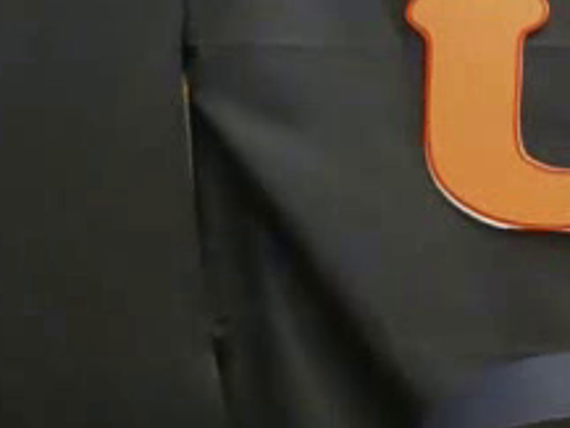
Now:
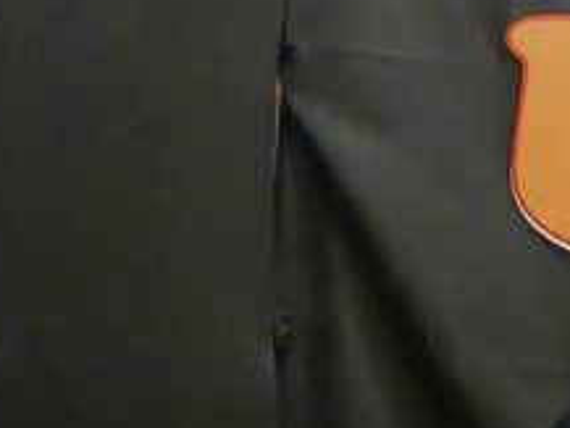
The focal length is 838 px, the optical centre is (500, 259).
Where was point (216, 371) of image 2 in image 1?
[158, 380]
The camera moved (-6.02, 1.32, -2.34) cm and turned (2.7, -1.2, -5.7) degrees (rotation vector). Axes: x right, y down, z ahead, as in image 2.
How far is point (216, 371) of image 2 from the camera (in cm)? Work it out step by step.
Match in image 1: (158, 380)
Lens distortion: too large to triangulate
Depth ≈ 91.0 cm
